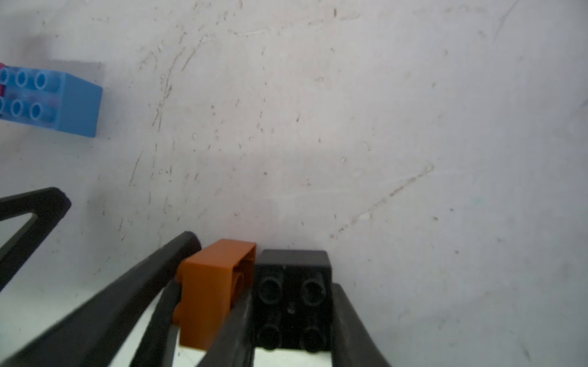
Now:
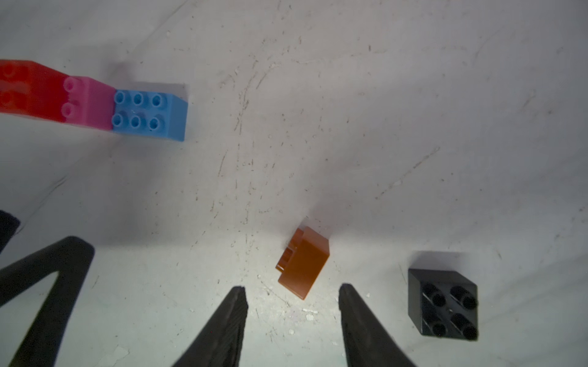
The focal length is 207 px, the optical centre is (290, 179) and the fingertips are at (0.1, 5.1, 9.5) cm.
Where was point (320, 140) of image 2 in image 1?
[258, 145]
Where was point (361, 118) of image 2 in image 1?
[318, 115]
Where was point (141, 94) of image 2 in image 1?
[26, 72]
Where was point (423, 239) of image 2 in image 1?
[399, 308]
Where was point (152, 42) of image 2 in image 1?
[69, 11]
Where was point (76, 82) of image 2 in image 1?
out of view
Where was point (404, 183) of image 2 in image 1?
[375, 217]
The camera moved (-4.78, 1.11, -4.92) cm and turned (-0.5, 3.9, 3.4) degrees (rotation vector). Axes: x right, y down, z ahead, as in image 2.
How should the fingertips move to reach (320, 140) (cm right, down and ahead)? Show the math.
Same point in image 1: (258, 145)
Lens distortion: small
With the camera's turn undone = (258, 145) rotated by (0.5, -3.9, -3.4) degrees = (241, 145)
Parallax in x = 241 - 320 = -79 px
Pixels from centre = 241 - 290 = -49 px
Depth = (focal length * move right - pixels from centre * move ahead) / parallax = (207 * (-4.78) - (-49) * (-4.92)) / (-79) = (-989.46 - 241.08) / (-79) = -1230.54 / (-79) = 15.6 cm
Right of the camera ~ 2.3 cm
Down from the camera ~ -2.7 cm
From the fingertips = (right, down, depth) - fingertips = (2.3, -2.7, 15.6) - (0.1, 5.1, 9.5) = (2.2, -7.8, 6.1) cm
If I closed now, would that point be between the fingertips? no
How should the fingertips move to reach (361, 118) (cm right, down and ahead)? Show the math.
Same point in image 1: (318, 115)
Lens distortion: small
With the camera's turn undone = (318, 115) rotated by (0.5, -3.9, -3.4) degrees = (300, 112)
Parallax in x = 300 - 361 = -61 px
Pixels from centre = 300 - 290 = 10 px
Depth = (focal length * move right - pixels from centre * move ahead) / parallax = (207 * (-4.78) - 10 * (-4.92)) / (-61) = (-989.46 - (-49.2)) / (-61) = -940.26 / (-61) = 15.4 cm
Right of the camera ~ 5.3 cm
Down from the camera ~ -4.2 cm
From the fingertips = (right, down, depth) - fingertips = (5.3, -4.2, 15.4) - (0.1, 5.1, 9.5) = (5.2, -9.3, 5.9) cm
If I closed now, would that point be between the fingertips? no
